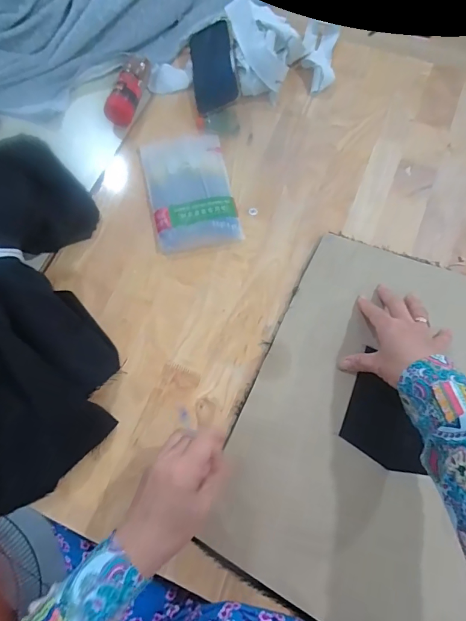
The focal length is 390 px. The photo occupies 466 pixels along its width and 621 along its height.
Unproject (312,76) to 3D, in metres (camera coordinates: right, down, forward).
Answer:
(0.123, -0.364, 0.604)

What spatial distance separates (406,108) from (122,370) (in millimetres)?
562

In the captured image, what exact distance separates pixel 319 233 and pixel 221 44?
0.339 m

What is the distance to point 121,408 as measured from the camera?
0.461 m

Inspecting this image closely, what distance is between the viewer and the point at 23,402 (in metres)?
0.410

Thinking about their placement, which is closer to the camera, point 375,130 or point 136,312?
point 136,312

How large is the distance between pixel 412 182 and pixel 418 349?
28.1 cm

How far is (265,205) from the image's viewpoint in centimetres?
54.7

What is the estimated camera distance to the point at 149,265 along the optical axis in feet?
1.720

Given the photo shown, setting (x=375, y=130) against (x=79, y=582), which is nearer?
(x=79, y=582)

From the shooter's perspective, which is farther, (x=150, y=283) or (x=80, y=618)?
(x=150, y=283)

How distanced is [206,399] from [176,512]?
14.6 cm

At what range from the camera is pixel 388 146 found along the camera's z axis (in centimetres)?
56.8

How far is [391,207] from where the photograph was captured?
53.7 cm

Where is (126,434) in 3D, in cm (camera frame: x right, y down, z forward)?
(-12.4, 14.4, 45.3)

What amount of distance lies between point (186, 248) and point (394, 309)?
271 mm

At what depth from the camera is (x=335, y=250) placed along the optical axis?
502mm

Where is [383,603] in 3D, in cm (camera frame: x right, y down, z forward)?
(14.4, 28.0, 37.2)

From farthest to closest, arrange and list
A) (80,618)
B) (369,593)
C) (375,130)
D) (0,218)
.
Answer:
1. (375,130)
2. (0,218)
3. (369,593)
4. (80,618)

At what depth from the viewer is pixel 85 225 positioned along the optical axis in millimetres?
525

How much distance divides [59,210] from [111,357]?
20.2cm

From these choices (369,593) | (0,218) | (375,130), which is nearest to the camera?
(369,593)

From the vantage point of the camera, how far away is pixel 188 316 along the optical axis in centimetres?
49.6
